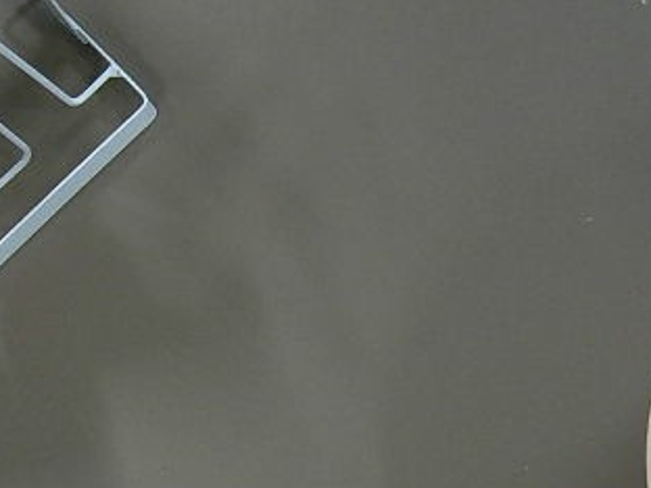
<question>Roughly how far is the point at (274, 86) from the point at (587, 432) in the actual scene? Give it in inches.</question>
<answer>8.3in.</answer>
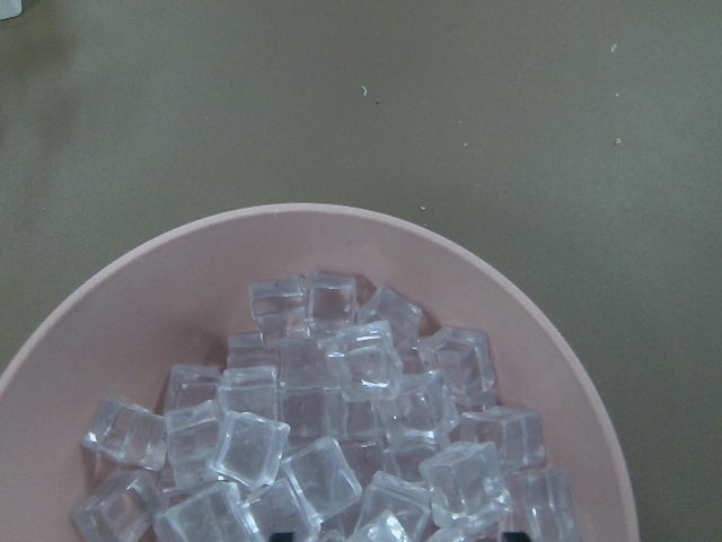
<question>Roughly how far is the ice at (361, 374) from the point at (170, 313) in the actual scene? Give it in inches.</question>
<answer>3.1in.</answer>
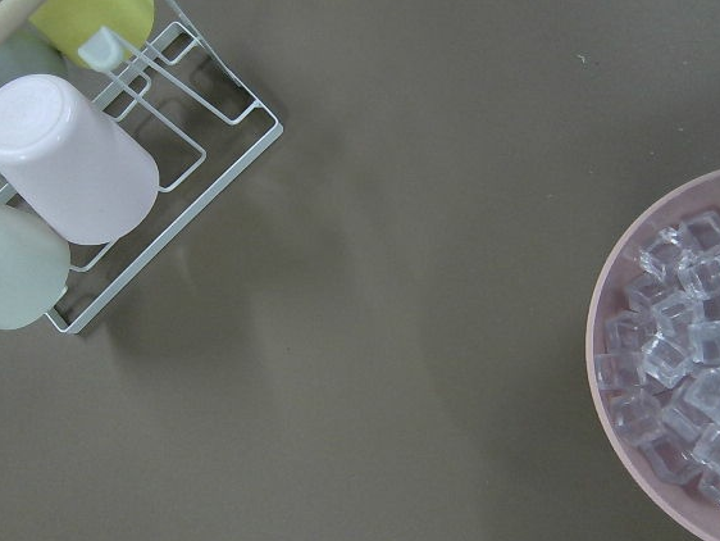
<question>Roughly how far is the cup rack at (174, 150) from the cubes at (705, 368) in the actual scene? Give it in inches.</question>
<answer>15.6in.</answer>
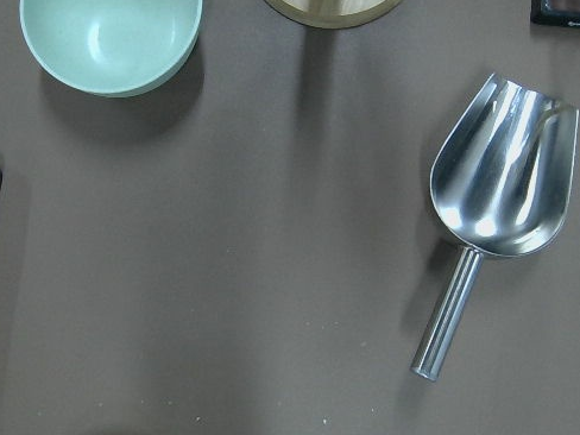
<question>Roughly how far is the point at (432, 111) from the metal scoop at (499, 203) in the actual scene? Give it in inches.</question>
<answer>3.6in.</answer>
